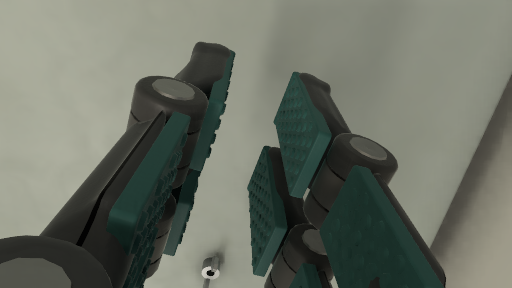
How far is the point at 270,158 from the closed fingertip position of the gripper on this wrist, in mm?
16

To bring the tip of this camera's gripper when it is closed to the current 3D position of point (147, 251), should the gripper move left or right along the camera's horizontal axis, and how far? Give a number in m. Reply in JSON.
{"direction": "left", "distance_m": 0.019}

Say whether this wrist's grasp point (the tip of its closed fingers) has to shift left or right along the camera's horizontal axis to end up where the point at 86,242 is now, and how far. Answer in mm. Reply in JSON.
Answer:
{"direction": "left", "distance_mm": 16}

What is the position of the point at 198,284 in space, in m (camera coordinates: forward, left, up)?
(0.340, 0.049, -0.120)

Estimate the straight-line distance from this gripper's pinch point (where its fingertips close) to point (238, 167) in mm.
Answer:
158

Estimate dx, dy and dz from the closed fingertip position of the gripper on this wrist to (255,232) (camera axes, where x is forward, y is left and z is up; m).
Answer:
(-0.004, -0.005, -0.026)

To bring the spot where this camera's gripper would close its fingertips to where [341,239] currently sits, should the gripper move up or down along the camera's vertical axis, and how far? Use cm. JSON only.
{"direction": "down", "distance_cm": 1.9}

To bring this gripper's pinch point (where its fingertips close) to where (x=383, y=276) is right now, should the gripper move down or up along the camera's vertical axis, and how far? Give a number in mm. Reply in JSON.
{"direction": "down", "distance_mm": 21}

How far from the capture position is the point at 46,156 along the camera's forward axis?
0.278 m

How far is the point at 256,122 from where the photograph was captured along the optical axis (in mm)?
270

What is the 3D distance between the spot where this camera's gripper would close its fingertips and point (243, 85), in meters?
0.134

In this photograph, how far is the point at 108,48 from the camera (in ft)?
0.800

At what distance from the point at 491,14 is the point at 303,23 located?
11.3 cm

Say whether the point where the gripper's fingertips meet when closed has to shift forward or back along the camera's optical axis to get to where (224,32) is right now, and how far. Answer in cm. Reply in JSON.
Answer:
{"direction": "forward", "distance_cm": 11.2}

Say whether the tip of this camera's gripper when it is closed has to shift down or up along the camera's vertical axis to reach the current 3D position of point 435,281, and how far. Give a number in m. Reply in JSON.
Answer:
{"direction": "down", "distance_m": 0.019}

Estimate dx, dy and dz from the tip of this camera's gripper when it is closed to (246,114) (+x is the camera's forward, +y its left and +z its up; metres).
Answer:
(0.138, 0.002, 0.021)

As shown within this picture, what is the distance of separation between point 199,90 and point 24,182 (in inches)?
10.00

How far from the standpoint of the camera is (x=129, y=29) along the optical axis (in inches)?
9.40

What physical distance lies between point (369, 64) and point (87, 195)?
225 millimetres

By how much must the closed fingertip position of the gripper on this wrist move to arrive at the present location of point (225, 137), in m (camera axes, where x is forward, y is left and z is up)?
(0.145, 0.016, 0.006)
